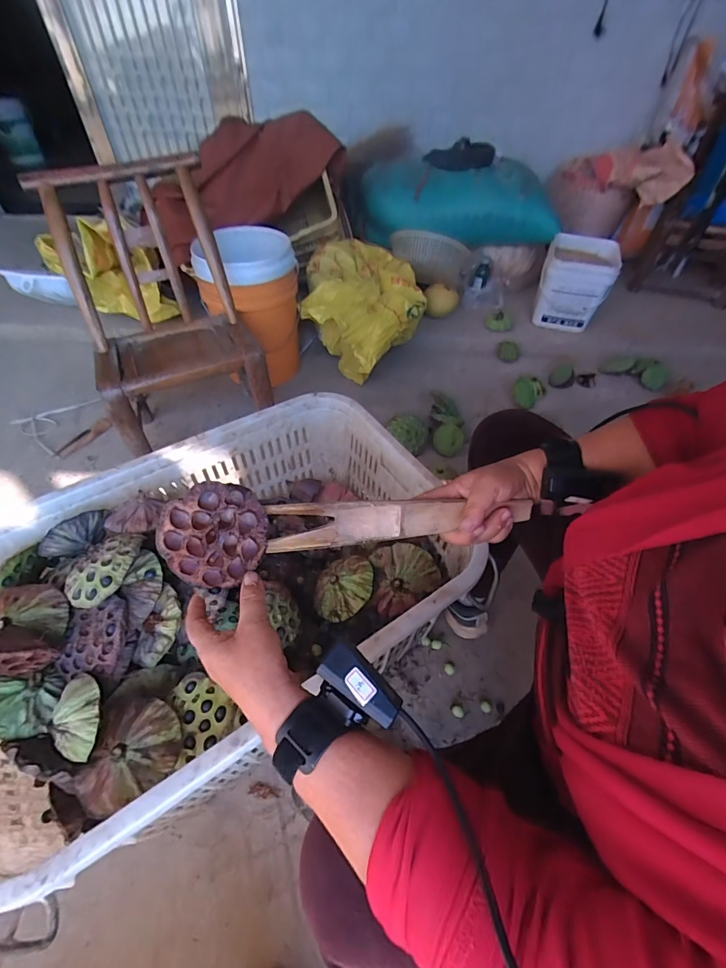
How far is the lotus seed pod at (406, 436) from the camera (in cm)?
121.5
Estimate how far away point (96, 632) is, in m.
0.523
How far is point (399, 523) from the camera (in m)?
0.423
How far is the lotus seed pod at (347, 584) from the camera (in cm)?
71.0
